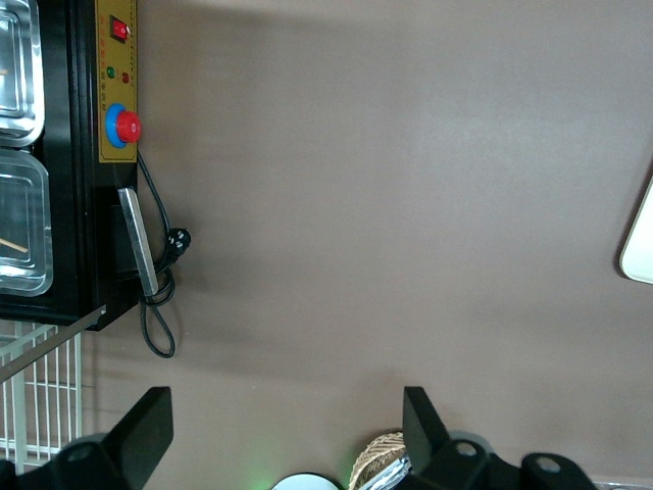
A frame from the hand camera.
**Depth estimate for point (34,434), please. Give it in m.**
0.692

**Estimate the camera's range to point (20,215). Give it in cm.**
46.3

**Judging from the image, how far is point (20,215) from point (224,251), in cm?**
25.5

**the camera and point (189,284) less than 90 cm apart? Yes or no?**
yes

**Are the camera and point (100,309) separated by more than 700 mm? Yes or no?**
no

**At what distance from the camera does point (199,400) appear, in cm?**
67.6

